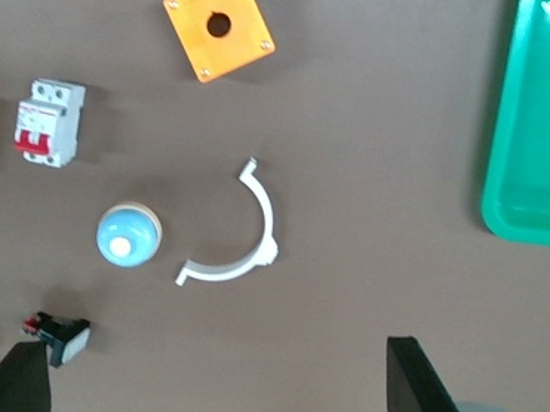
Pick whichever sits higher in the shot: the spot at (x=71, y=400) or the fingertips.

In the shot, the fingertips appear higher than the spot at (x=71, y=400).

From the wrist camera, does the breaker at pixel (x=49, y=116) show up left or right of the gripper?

For the breaker at pixel (x=49, y=116), it's left.

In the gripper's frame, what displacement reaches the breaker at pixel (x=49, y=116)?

You'd move 171 mm left, 40 mm up and 361 mm forward.

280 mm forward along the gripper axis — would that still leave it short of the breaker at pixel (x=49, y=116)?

Yep.

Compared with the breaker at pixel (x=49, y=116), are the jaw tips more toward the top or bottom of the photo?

The jaw tips are nearer the bottom of the photo than the breaker at pixel (x=49, y=116).

